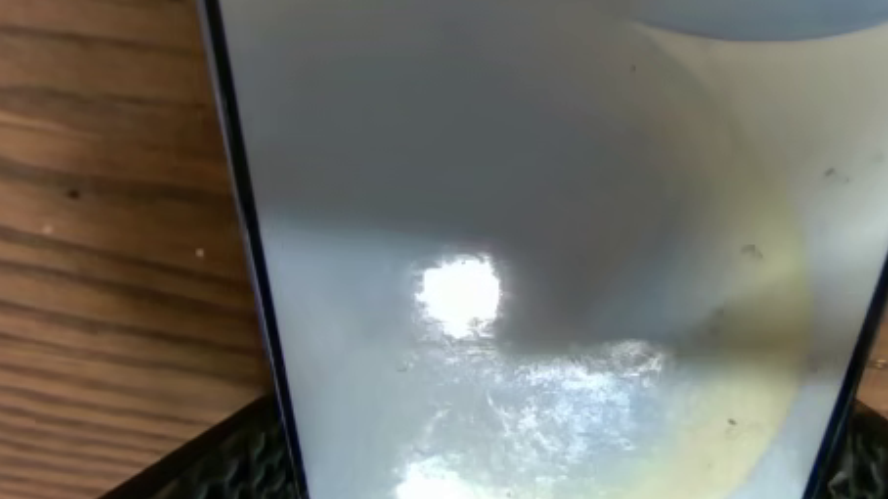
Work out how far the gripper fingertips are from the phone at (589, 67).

2.2 in

